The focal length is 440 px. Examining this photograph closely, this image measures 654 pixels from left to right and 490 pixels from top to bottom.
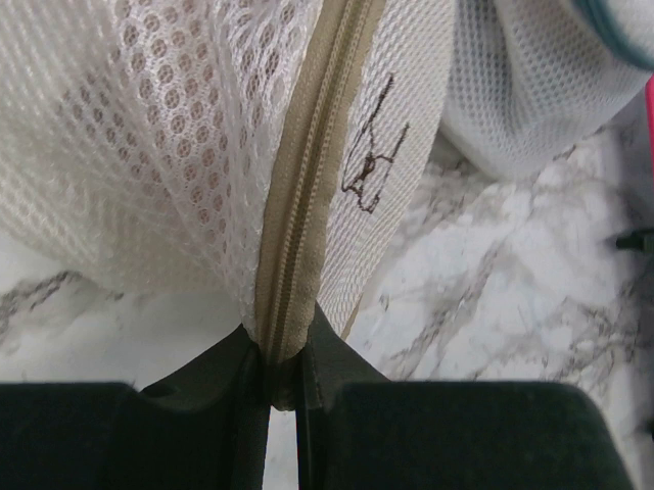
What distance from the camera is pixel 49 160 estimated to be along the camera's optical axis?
118mm

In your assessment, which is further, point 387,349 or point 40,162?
point 387,349

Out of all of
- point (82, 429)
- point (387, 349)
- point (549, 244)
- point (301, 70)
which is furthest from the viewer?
point (549, 244)

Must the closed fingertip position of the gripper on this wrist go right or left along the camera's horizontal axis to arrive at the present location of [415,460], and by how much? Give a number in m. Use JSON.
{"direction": "right", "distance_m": 0.020}

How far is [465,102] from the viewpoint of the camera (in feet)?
0.703

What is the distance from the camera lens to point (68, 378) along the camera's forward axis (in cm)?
16.8

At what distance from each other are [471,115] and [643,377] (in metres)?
0.278

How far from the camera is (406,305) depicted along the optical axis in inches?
9.78

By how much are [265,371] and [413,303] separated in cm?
15.9

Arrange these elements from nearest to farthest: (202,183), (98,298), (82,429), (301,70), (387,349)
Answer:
(82,429) → (301,70) → (202,183) → (98,298) → (387,349)

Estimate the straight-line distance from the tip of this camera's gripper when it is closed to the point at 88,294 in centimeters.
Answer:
8.6

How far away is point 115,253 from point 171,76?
0.066 m

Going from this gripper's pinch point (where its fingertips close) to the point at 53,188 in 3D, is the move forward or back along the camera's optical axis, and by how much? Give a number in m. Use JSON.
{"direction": "back", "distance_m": 0.024}

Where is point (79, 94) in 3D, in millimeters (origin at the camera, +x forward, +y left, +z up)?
(102, 58, 36)

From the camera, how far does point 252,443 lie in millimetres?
94

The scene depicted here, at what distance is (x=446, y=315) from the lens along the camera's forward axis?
0.261m

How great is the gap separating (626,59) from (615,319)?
0.229 m

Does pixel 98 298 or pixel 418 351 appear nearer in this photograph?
pixel 98 298

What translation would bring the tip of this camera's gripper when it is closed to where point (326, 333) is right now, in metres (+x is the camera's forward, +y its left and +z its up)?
(-0.042, -0.014, -0.001)

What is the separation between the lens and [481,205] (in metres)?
0.282

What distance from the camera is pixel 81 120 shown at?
0.105 meters

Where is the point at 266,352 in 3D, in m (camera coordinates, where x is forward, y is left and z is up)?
(0.103, 0.014, -0.025)

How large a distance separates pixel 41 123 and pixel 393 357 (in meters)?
0.195

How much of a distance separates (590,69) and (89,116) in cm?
20.3

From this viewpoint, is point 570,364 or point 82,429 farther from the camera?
point 570,364

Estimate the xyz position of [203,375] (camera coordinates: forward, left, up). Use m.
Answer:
(0.080, 0.023, -0.024)

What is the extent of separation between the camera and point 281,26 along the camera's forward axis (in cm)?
8.4
